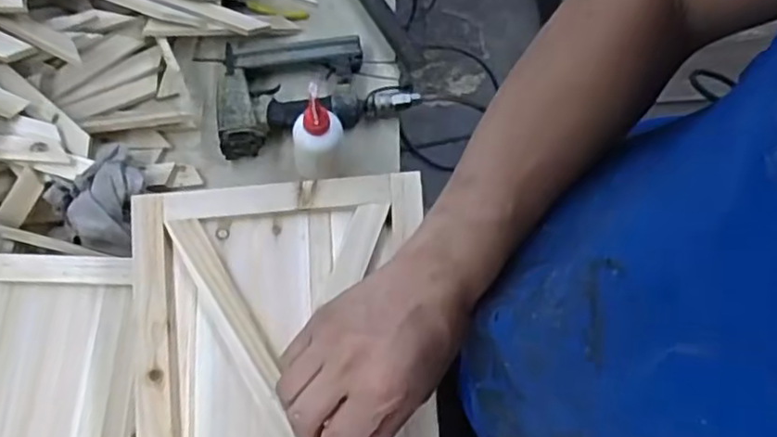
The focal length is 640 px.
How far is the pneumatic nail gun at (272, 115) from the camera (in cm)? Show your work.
Opposite edges: (220, 152), (418, 95)
Actual span ≈ 25.6 cm
Span in the image = sqrt((418 - 220)^2 + (152 - 95)^2) = 206 px
Distance = focal length * actual span / span in the image = 640 * 25.6 / 206 = 79.5 cm
